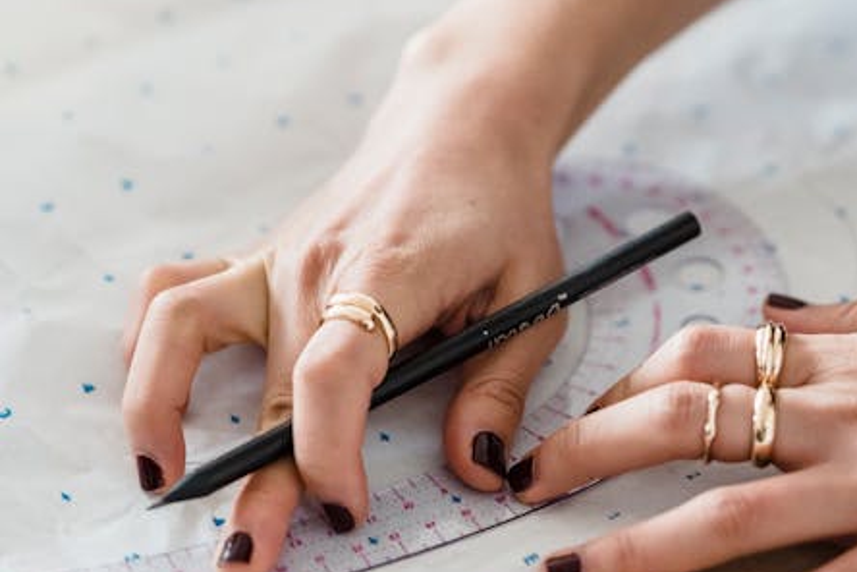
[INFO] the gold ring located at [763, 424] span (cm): 2.0
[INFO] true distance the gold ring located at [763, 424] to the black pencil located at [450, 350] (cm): 8.1
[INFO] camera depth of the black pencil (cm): 59.2
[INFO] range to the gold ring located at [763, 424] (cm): 56.8
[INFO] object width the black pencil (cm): 0.7
